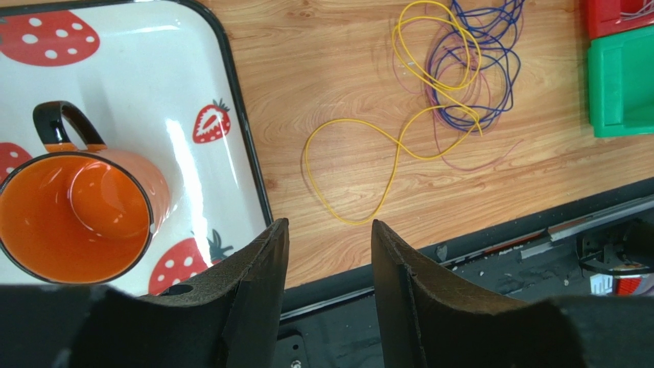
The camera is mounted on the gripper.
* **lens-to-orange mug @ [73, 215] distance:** 271 mm
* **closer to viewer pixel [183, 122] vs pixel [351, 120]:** pixel [183, 122]
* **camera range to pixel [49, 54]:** 261 mm
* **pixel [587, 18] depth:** 394 mm
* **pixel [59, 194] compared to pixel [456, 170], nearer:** pixel [59, 194]
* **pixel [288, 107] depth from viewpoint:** 326 mm
